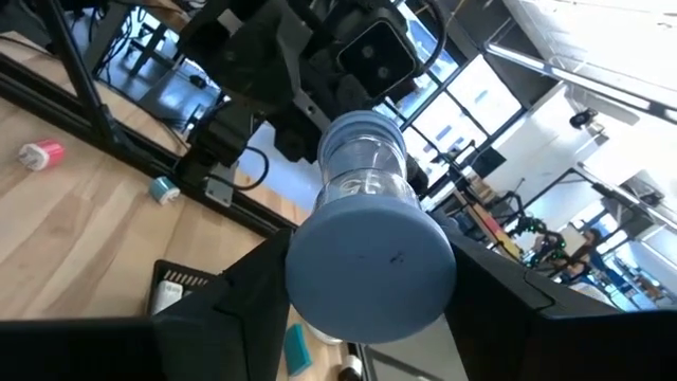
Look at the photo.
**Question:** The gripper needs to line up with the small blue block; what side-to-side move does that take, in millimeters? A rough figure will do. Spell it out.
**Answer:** Left: sixty-seven millimetres

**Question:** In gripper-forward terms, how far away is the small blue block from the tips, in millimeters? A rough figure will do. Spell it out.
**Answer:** Two hundred eighty millimetres

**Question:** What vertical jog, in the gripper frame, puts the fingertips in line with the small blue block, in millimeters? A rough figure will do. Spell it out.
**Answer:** Down: three hundred forty-four millimetres

